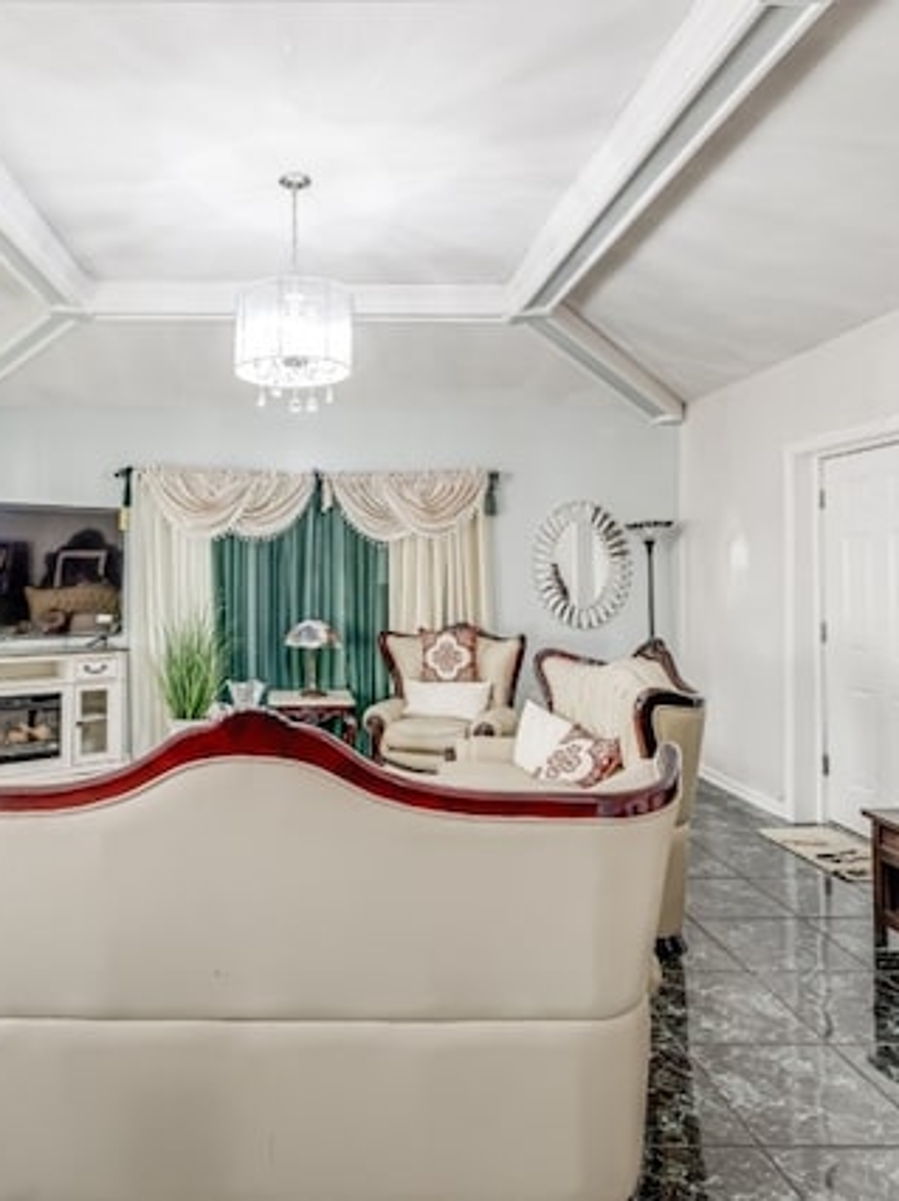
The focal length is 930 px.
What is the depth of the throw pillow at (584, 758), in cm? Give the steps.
Edges: (539, 767), (622, 766)
Actual size ≈ 27.9 cm
Apparent size = √((622 - 539)² + (767 - 766)²) = 83 px
Depth = focal length × actual size / apparent size = 930 × 27.9 / 83 = 312.6 cm
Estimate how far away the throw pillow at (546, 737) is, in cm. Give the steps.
Edges: (551, 711), (519, 768)
Actual size ≈ 26.6 cm
Apparent size = √((551 - 519)² + (768 - 711)²) = 65 px
Depth = focal length × actual size / apparent size = 930 × 26.6 / 65 = 380.6 cm
